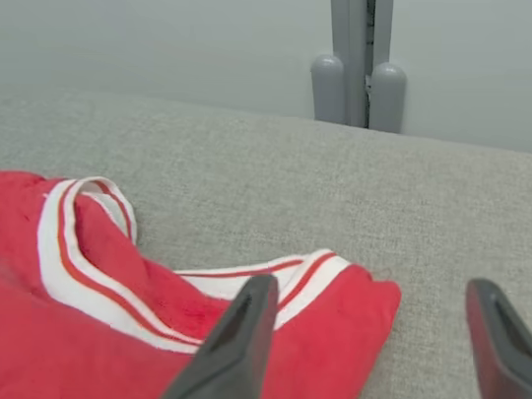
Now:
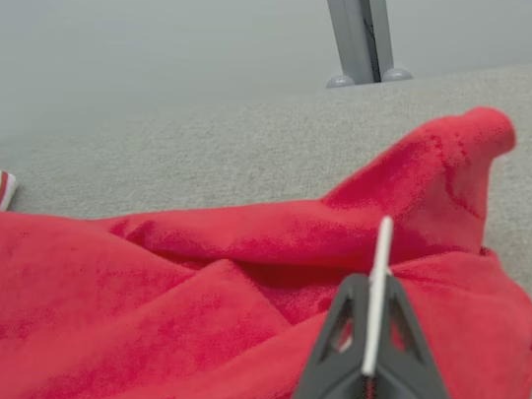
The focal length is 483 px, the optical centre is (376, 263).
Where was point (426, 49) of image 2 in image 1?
[426, 50]
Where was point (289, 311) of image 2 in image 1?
out of view
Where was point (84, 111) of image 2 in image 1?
[39, 18]
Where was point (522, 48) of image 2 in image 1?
[527, 76]
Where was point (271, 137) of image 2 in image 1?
[199, 210]
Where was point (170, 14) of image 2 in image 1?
out of view
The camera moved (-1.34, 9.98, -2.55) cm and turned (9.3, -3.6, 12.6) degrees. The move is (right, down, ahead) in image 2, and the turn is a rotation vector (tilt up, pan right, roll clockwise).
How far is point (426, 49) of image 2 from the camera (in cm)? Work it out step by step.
Match in image 1: (426, 50)
Lens distortion: small
Without the rotation = (426, 50) rotated by (-9.3, 3.6, -12.6) degrees = (416, 128)
Parallax in y = 128 − 49 = 79 px
Pixels from centre = 128 − 263 = -135 px
Depth = (focal length × move down − pixels from centre × move ahead) / parallax = (483 × 9.98 − (-135) × (-2.55)) / 79 = (4820.34 − 344.25) / 79 = 4476.09 / 79 = 56.7 cm
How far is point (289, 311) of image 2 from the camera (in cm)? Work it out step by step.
Match in image 1: out of view, so can't triangulate
Depth by eye ≈ 14.7 cm
